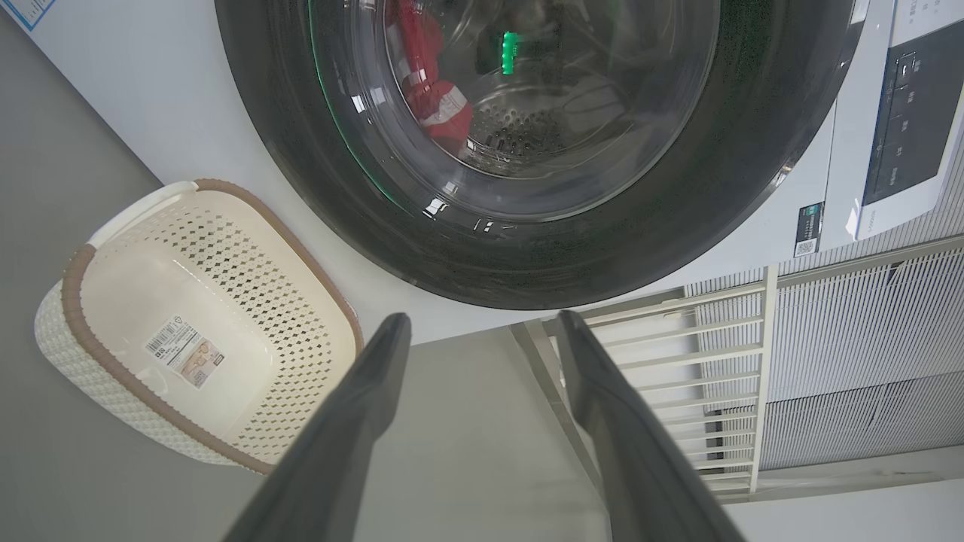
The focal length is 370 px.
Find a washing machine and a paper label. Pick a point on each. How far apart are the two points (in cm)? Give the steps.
Washing machine: at (523, 159), depth ≈ 44.0 cm
Paper label: at (178, 347), depth ≈ 44.1 cm
Difference in the image plane ≈ 48.0 cm
Depth difference = 44.1 − 44.0 = 0.1 cm
Total distance = √(difference in the image plane² + depth difference²) = √(48.0² + 0.1²) = 48.0 cm
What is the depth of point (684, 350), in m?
1.837
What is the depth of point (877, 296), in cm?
144.1
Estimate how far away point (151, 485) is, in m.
0.381
